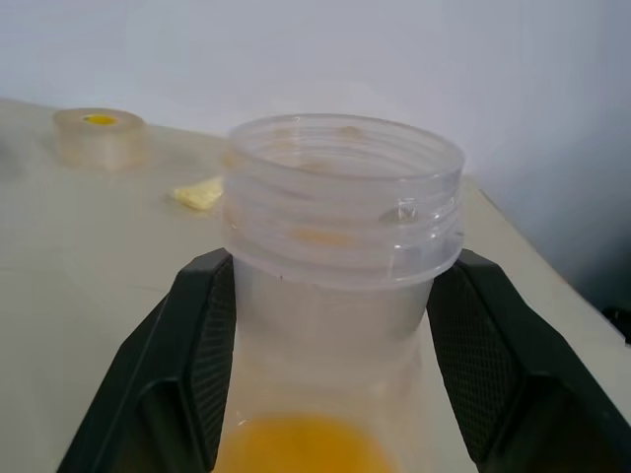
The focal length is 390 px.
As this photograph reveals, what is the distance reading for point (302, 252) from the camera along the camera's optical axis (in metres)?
0.07

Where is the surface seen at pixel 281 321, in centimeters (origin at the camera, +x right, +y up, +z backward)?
(-0.6, -1.8, -8.1)

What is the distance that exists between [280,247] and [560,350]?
0.05 m

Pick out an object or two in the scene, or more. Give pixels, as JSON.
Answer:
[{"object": "orange liquid", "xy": [301, 443]}, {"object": "clear threaded-neck container", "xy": [339, 207]}]

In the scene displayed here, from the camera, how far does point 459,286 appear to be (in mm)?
75

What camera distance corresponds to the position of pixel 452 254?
3.03 inches

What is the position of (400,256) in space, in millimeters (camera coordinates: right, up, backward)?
(17, -4, -73)

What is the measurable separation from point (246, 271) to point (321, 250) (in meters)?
0.02

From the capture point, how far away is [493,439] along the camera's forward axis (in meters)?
0.07

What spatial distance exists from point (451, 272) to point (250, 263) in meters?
0.04

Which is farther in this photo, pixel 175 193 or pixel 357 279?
pixel 175 193

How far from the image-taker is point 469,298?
72mm

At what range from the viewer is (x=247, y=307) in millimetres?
84

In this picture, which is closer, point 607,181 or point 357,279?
point 357,279

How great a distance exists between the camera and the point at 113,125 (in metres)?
0.45

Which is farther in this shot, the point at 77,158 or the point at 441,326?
the point at 77,158

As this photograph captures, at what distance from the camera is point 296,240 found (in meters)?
0.07
